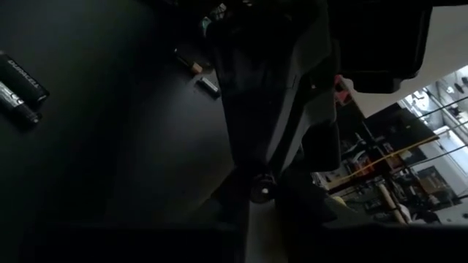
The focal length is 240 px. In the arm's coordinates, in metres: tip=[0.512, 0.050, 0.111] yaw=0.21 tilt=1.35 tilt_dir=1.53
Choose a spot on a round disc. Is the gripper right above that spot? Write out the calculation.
Round disc: at (261, 188)
Going straight down, the gripper lands at: (259, 173)
Gap right in the picture ≈ -0.011 m
Gap up in the picture ≈ -0.018 m
Picture right, in the arm's axes = (cos(yaw), sin(yaw)) = (cos(0.21), sin(0.21)) = (0.978, 0.208)
Picture up, in the arm's axes = (-sin(yaw), cos(yaw)) = (-0.208, 0.978)
Move = gap right × picture right + gap up × picture up = -0.011 × (0.978, 0.208) + (-0.018) × (-0.208, 0.978) = (-0.007, -0.020) m
Goal = tip + move = (0.512, 0.050) + (-0.007, -0.020) = (0.505, 0.030) m
Distance to move = √((-0.007)² + (-0.020)²) = 0.021 m
Lined up (within 0.02 m)? 0.021 ≥ 0.02, so no
